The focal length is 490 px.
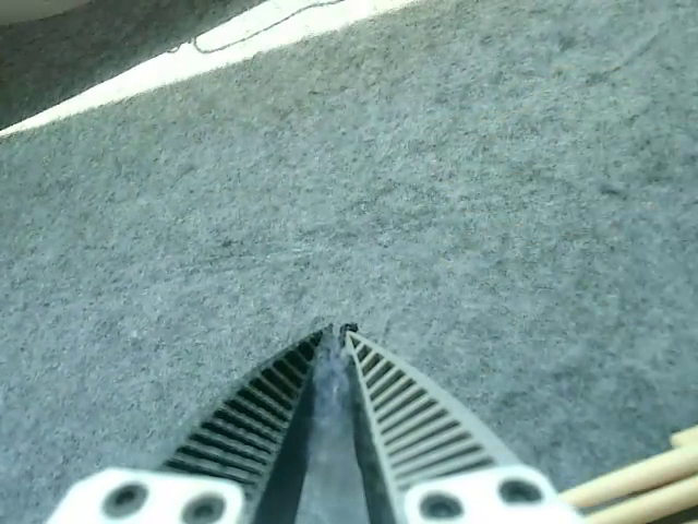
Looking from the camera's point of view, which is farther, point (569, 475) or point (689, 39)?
point (689, 39)

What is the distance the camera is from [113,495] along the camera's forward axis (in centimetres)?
7.2

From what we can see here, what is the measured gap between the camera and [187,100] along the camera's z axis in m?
0.310

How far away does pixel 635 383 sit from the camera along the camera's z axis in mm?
148

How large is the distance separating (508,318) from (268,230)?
0.117 metres

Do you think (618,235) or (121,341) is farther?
(121,341)

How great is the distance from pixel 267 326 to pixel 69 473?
11.2cm

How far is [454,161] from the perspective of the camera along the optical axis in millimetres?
208

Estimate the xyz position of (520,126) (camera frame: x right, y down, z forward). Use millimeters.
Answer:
(71, -56, 203)

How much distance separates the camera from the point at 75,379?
0.796ft

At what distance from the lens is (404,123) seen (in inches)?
9.00

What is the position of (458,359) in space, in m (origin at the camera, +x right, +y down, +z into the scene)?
(0.039, 0.034, 0.172)

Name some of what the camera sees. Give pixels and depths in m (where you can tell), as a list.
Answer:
- sunlit strip [218, 49]: 0.321 m
- thin cable [271, 24]

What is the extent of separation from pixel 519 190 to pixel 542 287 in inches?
1.63

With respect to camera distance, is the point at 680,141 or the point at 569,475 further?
the point at 680,141

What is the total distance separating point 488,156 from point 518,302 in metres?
0.065

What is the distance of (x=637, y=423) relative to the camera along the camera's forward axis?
144mm

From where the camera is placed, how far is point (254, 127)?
27.1 centimetres
